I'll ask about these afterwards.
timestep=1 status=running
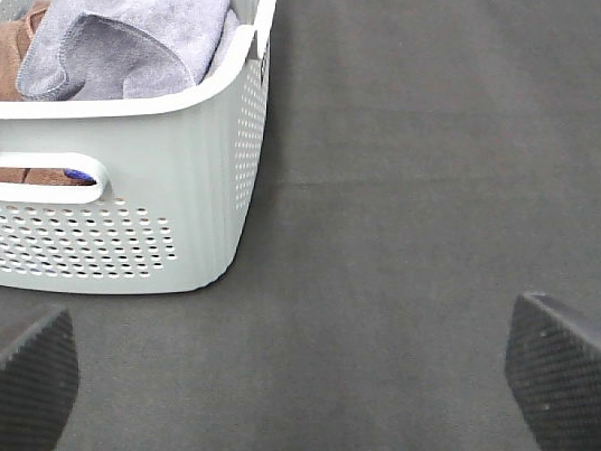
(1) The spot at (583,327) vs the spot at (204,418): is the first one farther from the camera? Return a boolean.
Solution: False
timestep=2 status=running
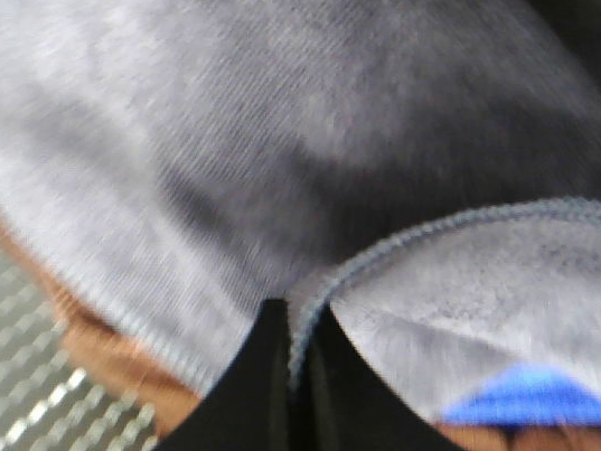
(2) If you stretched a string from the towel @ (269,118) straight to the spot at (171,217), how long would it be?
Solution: 4.0 centimeters
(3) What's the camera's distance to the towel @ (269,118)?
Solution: 12.8 centimeters
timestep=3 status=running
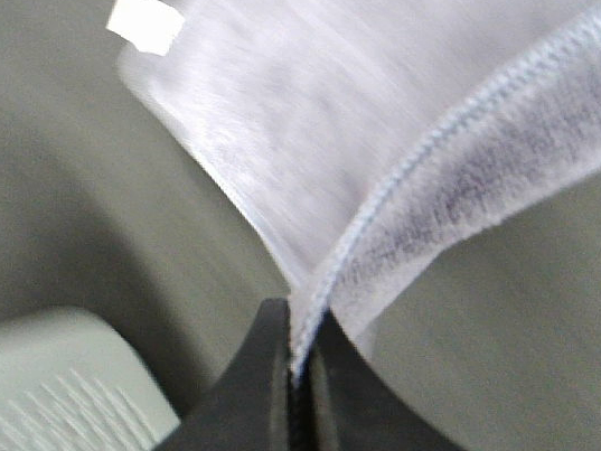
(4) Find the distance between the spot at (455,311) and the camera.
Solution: 28.6 centimeters
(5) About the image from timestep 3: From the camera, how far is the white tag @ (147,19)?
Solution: 31.4 centimeters
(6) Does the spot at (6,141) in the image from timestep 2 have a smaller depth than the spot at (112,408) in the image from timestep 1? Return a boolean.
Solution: True
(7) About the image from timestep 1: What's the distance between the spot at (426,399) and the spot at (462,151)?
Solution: 23.3 centimeters
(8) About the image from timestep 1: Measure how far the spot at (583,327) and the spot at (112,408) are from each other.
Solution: 32.1 centimeters
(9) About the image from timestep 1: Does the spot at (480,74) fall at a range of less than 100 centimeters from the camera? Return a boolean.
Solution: True
